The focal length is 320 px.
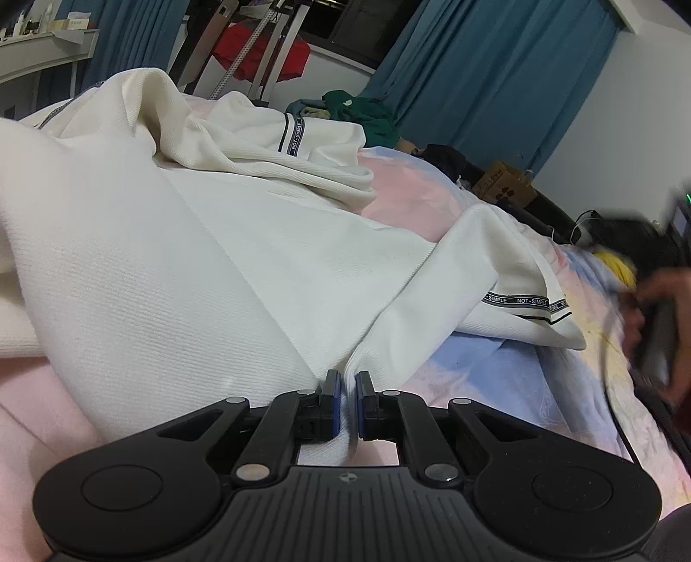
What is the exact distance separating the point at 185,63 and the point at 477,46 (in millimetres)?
1545

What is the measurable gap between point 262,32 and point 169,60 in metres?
0.711

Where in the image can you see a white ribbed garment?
(194, 260)

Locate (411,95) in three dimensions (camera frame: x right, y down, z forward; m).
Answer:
(0.366, -1.132, 1.503)

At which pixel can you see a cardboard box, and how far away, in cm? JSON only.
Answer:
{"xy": [505, 186], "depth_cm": 170.3}

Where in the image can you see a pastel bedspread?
(497, 381)

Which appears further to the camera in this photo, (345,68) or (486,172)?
(486,172)

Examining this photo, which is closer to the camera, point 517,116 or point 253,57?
point 253,57

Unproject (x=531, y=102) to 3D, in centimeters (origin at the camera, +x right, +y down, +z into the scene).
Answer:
(119.3, -127.3, 152.8)

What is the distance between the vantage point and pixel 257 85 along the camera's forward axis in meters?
1.085

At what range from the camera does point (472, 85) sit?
1.476m

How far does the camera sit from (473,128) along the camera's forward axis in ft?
5.428

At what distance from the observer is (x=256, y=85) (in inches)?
42.65

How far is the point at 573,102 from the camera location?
4.863 ft

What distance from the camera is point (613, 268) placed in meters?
1.070

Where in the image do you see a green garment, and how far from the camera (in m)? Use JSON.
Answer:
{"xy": [359, 113], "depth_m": 1.276}

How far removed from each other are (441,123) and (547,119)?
2.683 ft

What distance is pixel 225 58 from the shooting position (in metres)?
0.985

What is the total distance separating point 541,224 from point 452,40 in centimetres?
111.5

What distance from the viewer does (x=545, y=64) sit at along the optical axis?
4.358 feet

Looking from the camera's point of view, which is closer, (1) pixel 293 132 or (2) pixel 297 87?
(1) pixel 293 132
